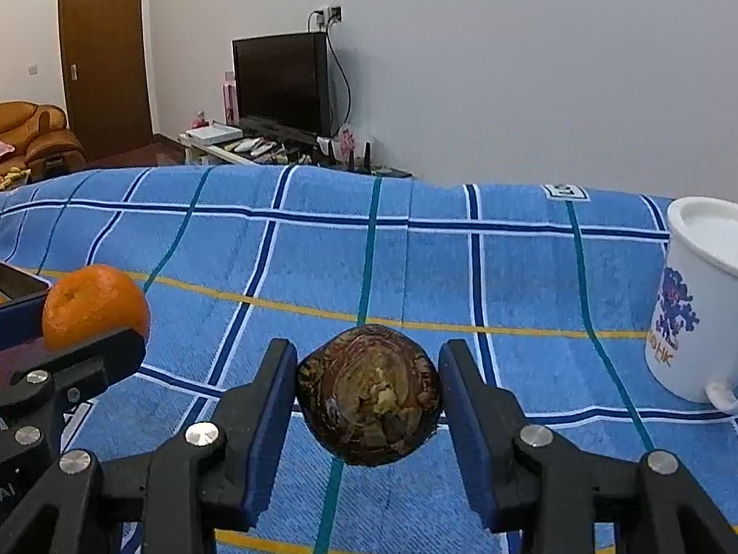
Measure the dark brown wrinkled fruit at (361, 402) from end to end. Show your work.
Real size ~ 3.7 cm
Opposite edges: (313, 435), (428, 358)
Size in the image = sqrt((428 - 313)**2 + (435 - 358)**2) = 138 px
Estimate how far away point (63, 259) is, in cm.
32.8
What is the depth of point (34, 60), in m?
2.98
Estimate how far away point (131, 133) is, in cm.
388.8
